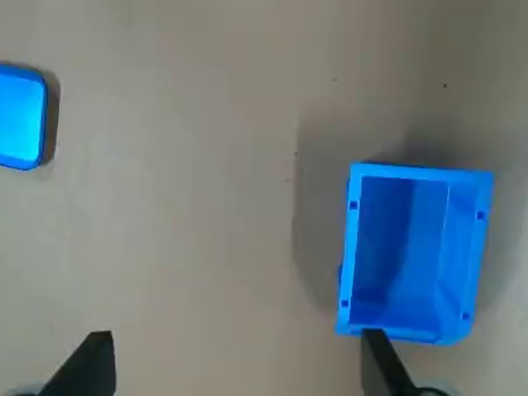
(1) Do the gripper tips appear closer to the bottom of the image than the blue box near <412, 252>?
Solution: Yes
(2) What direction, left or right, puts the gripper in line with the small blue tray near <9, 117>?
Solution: Left
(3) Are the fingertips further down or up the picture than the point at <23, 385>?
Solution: Up
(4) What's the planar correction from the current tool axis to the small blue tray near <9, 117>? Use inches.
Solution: Left 10.8 in, up 3.3 in
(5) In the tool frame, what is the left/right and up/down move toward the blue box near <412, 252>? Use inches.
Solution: Right 6.1 in, down 2.0 in
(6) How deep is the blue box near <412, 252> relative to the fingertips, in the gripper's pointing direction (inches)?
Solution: Around 11.2 in
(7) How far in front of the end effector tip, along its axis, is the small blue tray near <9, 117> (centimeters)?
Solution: Around 33.6 cm
